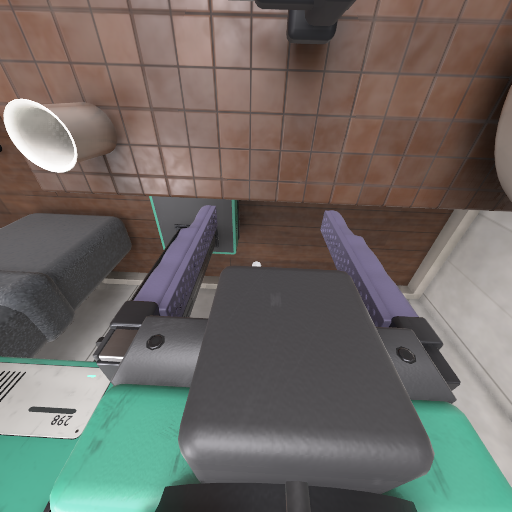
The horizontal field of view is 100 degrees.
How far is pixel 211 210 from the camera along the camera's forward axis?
0.504 ft

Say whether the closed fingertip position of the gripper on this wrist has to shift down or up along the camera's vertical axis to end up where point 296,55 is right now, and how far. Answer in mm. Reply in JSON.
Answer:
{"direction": "up", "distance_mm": 235}

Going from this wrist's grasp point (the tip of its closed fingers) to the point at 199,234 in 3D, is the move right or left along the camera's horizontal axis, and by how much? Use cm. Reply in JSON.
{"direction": "left", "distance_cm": 4.4}

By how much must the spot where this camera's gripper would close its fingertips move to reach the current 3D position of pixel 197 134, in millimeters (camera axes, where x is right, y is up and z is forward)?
(-104, 165, 176)

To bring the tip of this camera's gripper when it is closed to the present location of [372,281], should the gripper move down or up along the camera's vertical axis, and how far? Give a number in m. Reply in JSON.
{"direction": "down", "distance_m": 0.041}

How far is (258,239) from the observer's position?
1.381 m

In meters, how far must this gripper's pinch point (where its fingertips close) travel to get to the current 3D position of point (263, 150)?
0.235

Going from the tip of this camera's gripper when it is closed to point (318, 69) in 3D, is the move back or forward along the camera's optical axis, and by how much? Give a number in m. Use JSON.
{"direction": "forward", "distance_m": 0.124}

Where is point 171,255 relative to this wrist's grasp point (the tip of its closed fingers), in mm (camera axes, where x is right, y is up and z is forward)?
(-53, -29, -59)

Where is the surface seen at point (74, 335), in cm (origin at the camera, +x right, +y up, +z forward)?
(-103.5, -45.3, 122.2)

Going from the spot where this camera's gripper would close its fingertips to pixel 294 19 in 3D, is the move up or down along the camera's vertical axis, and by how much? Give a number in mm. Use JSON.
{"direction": "up", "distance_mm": 224}

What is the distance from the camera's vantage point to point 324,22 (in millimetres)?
208

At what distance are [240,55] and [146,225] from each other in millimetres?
1264

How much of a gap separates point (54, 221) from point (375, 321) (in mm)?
1638

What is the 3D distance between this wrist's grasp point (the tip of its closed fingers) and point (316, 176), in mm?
252

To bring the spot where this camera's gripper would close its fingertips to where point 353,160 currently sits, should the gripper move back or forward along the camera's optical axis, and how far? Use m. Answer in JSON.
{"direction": "forward", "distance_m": 0.189}

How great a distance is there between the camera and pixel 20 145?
27.1 centimetres

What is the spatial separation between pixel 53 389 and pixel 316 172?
0.517 m

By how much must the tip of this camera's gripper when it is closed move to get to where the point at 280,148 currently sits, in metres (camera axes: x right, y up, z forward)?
(0.029, 0.146, 0.183)

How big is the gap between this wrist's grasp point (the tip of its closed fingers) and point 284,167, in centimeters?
23.8
